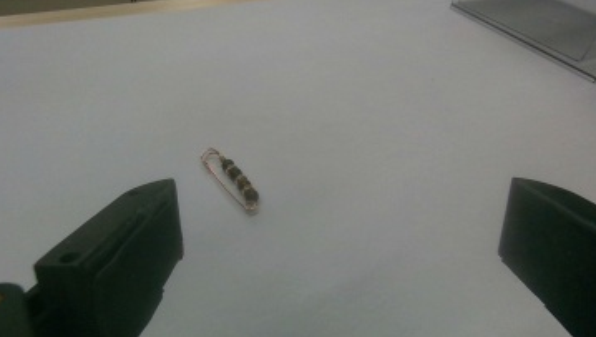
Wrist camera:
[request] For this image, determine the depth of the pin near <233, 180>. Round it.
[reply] 21 cm.
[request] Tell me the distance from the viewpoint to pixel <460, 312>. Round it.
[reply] 16 cm.
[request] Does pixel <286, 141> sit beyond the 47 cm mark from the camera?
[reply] No.
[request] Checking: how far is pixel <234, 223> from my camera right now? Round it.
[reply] 19 cm.
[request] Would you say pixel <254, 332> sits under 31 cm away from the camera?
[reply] Yes.
